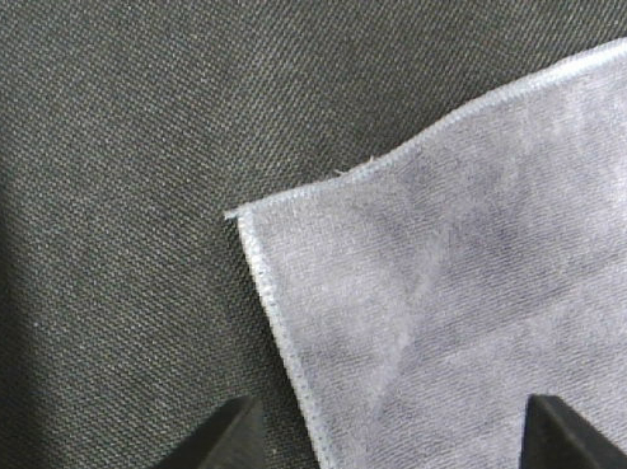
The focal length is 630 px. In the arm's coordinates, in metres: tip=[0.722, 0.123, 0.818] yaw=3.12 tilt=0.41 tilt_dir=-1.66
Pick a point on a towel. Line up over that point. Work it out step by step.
Towel: pixel (560, 281)
Where the gripper would land: (378, 385)
Gap right in the image ≈ 0.060 m
Gap up in the image ≈ 0.036 m
Image right, in the arm's axes = (cos(yaw), sin(yaw)) = (cos(3.12), sin(3.12)) = (-1.000, 0.022)
Image up, in the arm's axes = (-sin(yaw), cos(yaw)) = (-0.022, -1.000)
Move = gap right × image right + gap up × image up = 0.060 × (-1.000, 0.022) + 0.036 × (-0.022, -1.000) = (-0.061, -0.035) m
New position = tip + move = (0.722, 0.123) + (-0.061, -0.035) = (0.661, 0.088) m
Distance to move = √((-0.061)² + (-0.035)²) = 0.070 m
Lined up already (within 0.02 m)? 0.070 ≥ 0.02, so no
